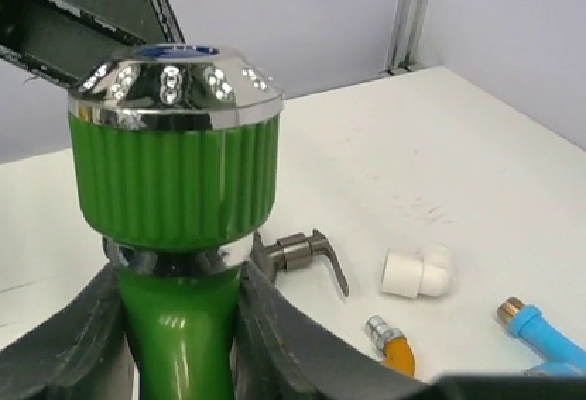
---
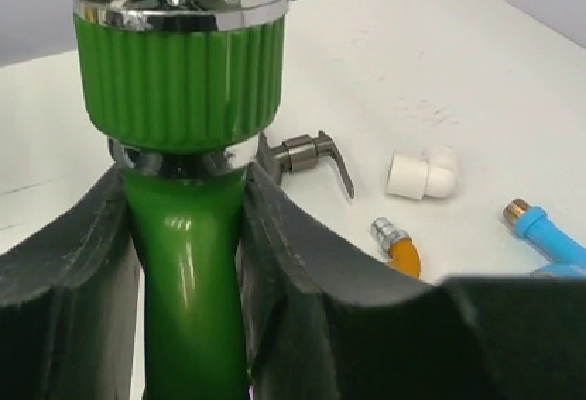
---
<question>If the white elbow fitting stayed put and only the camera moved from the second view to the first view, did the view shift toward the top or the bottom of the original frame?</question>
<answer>The top.</answer>
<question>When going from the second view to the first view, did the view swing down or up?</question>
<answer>Up.</answer>
